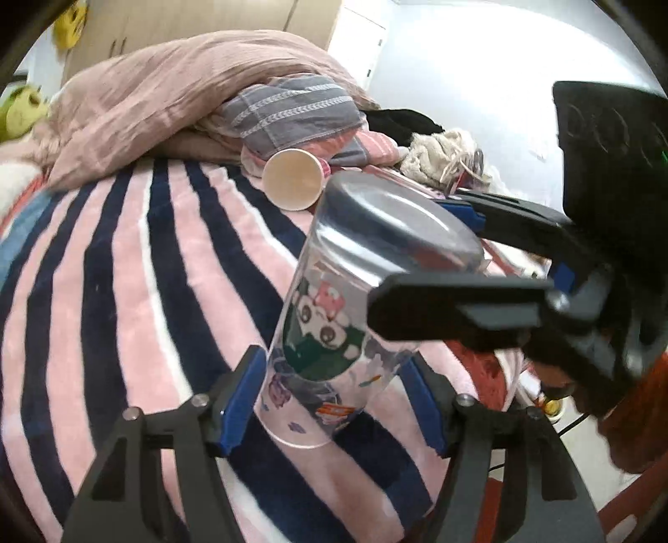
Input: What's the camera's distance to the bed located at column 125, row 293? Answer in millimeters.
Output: About 157 millimeters.
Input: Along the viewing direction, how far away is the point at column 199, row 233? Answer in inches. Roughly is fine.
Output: About 10 inches.
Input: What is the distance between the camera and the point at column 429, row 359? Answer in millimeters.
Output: About 203 millimeters.
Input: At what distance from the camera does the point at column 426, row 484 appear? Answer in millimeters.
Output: About 131 millimeters.
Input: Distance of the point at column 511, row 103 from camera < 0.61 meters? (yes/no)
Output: No.
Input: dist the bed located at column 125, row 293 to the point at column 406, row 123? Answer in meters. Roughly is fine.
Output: About 0.97 meters.
